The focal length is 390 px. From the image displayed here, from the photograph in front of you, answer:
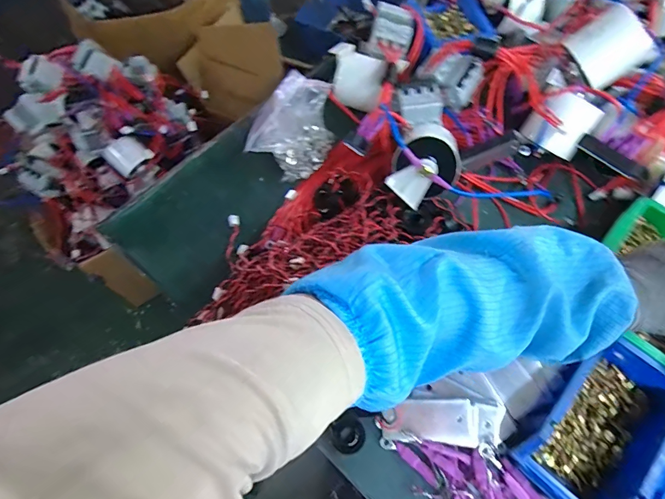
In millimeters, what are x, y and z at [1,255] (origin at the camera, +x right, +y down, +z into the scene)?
(-1128, 20, 1462)

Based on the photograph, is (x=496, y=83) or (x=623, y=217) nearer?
(x=623, y=217)

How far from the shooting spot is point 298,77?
1.577ft

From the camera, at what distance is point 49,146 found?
108.6 centimetres

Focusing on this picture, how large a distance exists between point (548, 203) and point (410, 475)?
394 millimetres

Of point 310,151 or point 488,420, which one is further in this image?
point 310,151

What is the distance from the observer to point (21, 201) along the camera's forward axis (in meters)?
1.14

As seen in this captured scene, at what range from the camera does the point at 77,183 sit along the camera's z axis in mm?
1112

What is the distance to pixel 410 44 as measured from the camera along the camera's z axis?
60.0 cm

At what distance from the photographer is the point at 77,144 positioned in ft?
3.50

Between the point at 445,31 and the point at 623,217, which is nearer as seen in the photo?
the point at 623,217

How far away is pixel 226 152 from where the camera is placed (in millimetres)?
568

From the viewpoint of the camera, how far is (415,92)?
53.7 cm

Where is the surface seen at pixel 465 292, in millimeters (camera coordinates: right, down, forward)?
(95, 30, 271)

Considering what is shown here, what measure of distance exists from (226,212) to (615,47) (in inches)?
21.52

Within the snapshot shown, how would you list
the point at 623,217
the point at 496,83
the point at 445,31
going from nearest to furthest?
the point at 623,217 → the point at 496,83 → the point at 445,31

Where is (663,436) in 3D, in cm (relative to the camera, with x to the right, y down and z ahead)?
(30.6, 17.2, 33.7)

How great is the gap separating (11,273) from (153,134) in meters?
0.91

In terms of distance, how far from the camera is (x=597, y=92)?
0.49 m

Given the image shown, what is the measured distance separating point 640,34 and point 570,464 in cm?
51.0

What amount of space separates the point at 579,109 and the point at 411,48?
263 millimetres

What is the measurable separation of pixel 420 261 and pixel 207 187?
384mm

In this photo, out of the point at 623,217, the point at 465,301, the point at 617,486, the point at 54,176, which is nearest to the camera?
the point at 465,301
